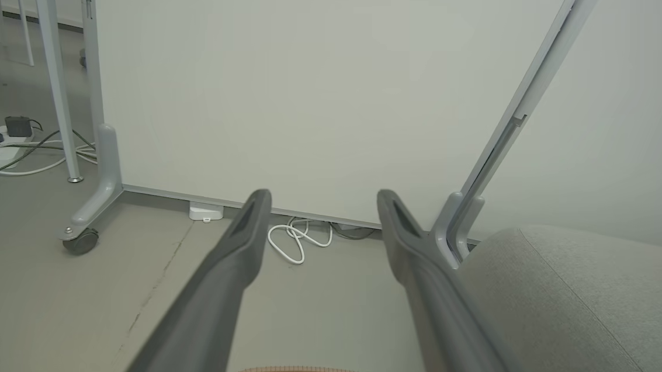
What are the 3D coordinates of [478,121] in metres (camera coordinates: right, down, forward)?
(0.387, -0.169, 0.735)

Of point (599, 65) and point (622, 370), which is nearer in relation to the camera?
point (622, 370)

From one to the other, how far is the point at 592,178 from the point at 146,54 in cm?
125.8

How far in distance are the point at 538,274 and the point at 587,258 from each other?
9.4 centimetres

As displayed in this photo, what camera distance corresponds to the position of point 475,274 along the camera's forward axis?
23.08 inches

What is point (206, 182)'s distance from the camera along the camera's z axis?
77.6 centimetres

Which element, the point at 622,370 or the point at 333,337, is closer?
the point at 622,370

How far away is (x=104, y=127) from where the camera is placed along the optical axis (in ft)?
2.193

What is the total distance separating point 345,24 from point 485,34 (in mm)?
318

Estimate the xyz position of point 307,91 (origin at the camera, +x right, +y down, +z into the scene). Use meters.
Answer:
(-0.055, -0.223, 0.664)

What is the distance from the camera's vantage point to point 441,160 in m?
0.790

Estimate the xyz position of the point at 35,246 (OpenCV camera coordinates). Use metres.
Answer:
(-0.666, 0.138, 0.624)

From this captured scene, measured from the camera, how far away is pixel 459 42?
626 millimetres

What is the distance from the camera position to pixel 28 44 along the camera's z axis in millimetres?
1619

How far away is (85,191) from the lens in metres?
0.806

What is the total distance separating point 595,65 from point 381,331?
0.837m

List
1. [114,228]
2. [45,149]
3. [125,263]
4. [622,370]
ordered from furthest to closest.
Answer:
[45,149] → [114,228] → [125,263] → [622,370]

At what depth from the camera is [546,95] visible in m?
0.703

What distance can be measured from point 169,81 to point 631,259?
3.243 feet

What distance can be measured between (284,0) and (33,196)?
83.4cm

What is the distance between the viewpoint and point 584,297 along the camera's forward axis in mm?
407

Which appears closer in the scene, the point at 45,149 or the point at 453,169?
the point at 453,169

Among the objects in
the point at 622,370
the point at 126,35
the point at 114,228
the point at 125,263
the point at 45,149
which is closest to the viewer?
the point at 622,370
